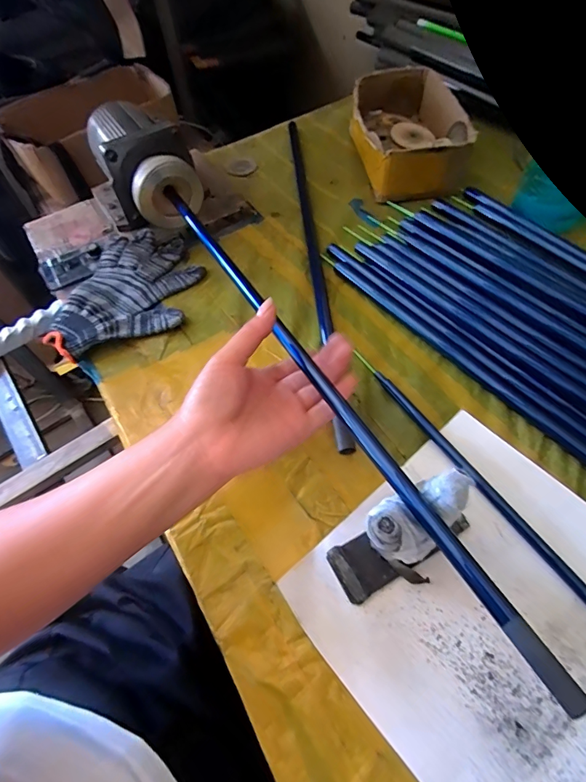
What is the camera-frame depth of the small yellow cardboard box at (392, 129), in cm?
56.7
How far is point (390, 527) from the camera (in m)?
0.258
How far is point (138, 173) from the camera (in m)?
0.470
